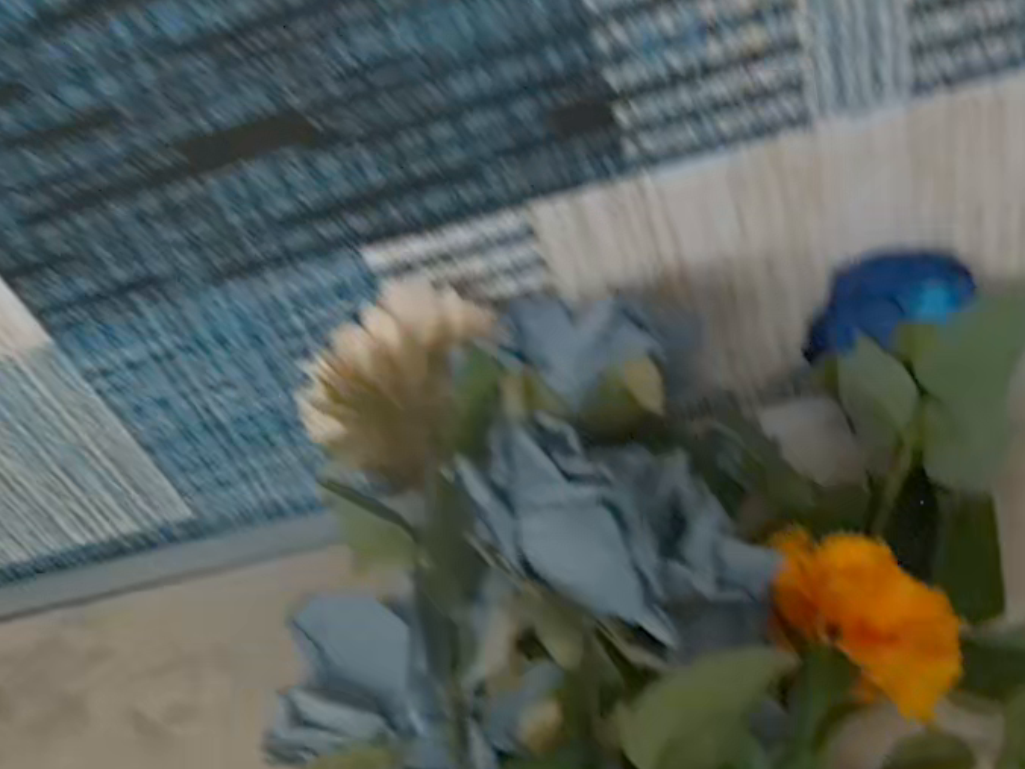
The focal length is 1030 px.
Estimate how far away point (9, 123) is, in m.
0.363
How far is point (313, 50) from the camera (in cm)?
34.8
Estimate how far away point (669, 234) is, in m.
0.402
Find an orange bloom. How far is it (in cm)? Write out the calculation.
Location: (846, 599)
Opposite edges: (774, 542), (957, 677)
Size in pixels = √((957 - 774)² + (677 - 542)²) = 227 px
Actual size ≈ 6.6 cm
Distance = focal length · actual size / size in pixels = 1030 · 6.6 / 227 = 29.9 cm
